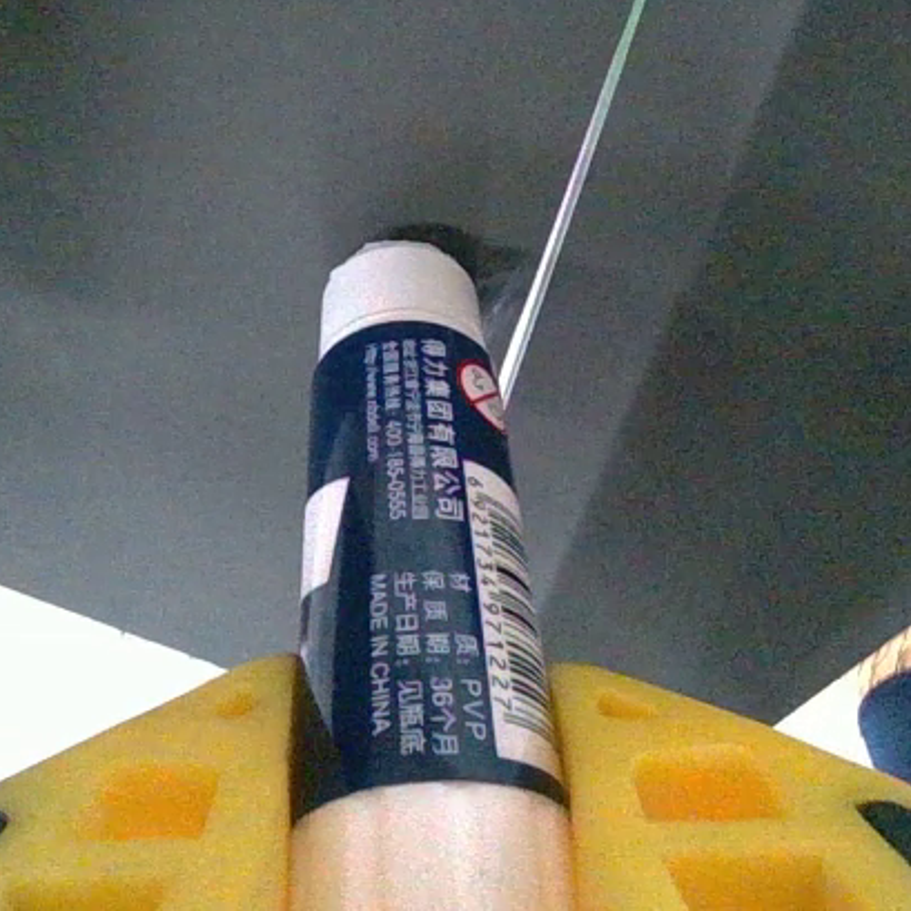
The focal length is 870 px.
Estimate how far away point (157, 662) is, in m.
0.186
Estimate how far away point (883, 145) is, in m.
0.113
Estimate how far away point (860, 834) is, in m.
0.059
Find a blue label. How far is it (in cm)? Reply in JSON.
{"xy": [424, 687], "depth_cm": 7.4}
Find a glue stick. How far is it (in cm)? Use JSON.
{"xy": [428, 794], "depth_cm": 6.8}
